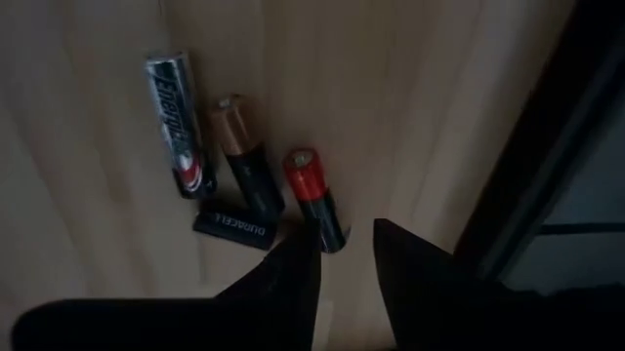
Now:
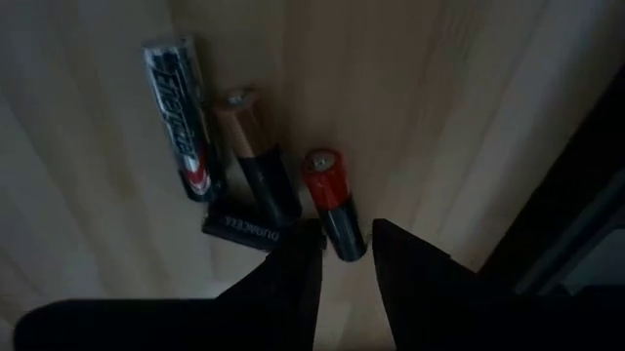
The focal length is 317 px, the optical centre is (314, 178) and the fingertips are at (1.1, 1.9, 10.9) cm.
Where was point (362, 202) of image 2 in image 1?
[339, 194]
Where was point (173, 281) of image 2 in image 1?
[161, 283]
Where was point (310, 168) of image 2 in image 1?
[291, 164]
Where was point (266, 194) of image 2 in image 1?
[252, 189]
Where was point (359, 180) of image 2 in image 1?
[335, 175]
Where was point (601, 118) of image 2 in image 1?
[532, 115]
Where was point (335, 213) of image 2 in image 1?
[315, 205]
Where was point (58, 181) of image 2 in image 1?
[50, 186]
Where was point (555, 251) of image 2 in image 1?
[509, 229]
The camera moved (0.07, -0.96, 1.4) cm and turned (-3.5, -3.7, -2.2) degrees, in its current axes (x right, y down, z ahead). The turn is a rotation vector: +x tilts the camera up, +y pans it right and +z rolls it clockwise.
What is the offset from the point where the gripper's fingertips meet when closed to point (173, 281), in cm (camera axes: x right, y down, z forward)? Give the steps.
Match in image 1: (161, 283)
Lens distortion: small
With the camera's turn undone = (161, 283) rotated by (3.5, 3.7, 2.2) degrees = (185, 254)
Parallax in y = 254 − 281 = -27 px
Pixels from centre = 254 − 178 = 76 px
Depth = (focal length × move down − pixels from centre × move ahead) ÷ parallax = (317 × (-0.96) − 76 × 1.4) ÷ (-27) = (-304.32 − 106.4) ÷ (-27) = -410.72 ÷ (-27) = 15.2 cm
Right of the camera = (x − centre x) × depth ÷ focal length = (173 − 314) × 15.2 ÷ 317 = -6.8 cm
Down from the camera = (y − centre y) × depth ÷ focal length = (281 − 178) × 15.2 ÷ 317 = 4.9 cm
From the fingertips = (right, down, depth) − fingertips = (-6.8, 4.9, 15.2) − (1.1, 1.9, 10.9) = (-7.9, 3.0, 4.3) cm
Would closing now pinch that exact spot? no
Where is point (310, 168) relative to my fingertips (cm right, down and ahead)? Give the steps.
Match in image 1: (291, 164)
Lens distortion: small
With the camera's turn undone = (291, 164) rotated by (3.5, 3.7, 2.2) degrees = (312, 144)
Parallax in y = 144 − 168 = -24 px
Pixels from centre = 144 − 178 = -34 px
Depth = (focal length × move down − pixels from centre × move ahead) ÷ parallax = (317 × (-0.96) − (-34) × 1.4) ÷ (-24) = (-304.32 − (-47.6)) ÷ (-24) = -256.72 ÷ (-24) = 10.7 cm
Right of the camera = (x − centre x) × depth ÷ focal length = (310 − 314) × 10.7 ÷ 317 = -0.1 cm
Down from the camera = (y − centre y) × depth ÷ focal length = (168 − 178) × 10.7 ÷ 317 = -0.3 cm
From the fingertips = (right, down, depth) − fingertips = (-0.1, -0.3, 10.7) − (1.1, 1.9, 10.9) = (-1.2, -2.2, -0.2) cm
Would closing now pinch that exact spot? no
